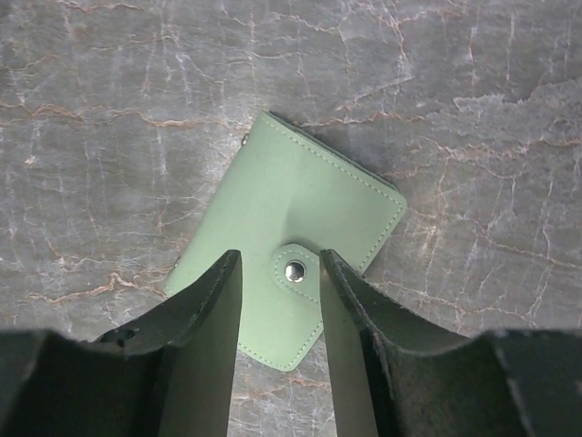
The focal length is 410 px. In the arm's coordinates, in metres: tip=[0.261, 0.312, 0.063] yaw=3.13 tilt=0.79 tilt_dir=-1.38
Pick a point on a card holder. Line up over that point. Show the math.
Card holder: pixel (299, 204)
Spot straight below the gripper: (298, 239)
Gap right in the picture ≈ 0.000 m
Gap up in the picture ≈ 0.015 m
Picture right, in the arm's axes = (cos(yaw), sin(yaw)) = (cos(3.13), sin(3.13)) = (-1.000, 0.012)
Picture up, in the arm's axes = (-sin(yaw), cos(yaw)) = (-0.012, -1.000)
Move = gap right × picture right + gap up × picture up = 0.000 × (-1.000, 0.012) + 0.015 × (-0.012, -1.000) = (0.000, -0.015) m
Target = tip + move = (0.261, 0.312) + (0.000, -0.015) = (0.261, 0.297) m
Length of the move = √(0.000² + (-0.015)²) = 0.015 m
Lined up already (within 0.02 m)? 0.015 < 0.02, so yes
